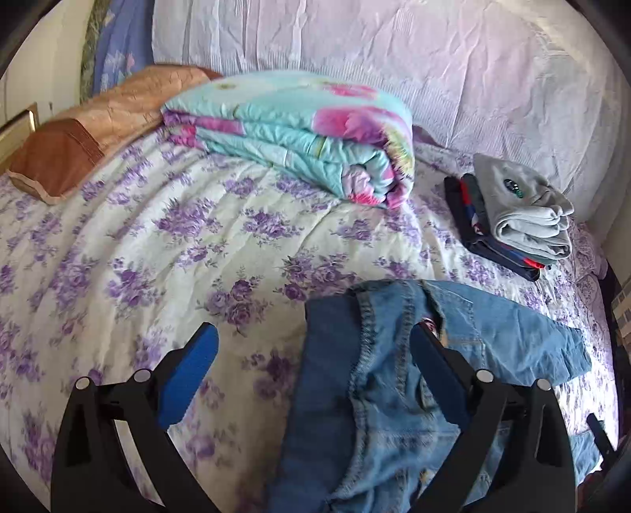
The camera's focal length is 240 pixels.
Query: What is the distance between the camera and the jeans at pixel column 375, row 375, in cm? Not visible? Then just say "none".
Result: 14.6
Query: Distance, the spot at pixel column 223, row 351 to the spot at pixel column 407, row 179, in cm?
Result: 29.9
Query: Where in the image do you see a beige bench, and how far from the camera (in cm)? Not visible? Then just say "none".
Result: none
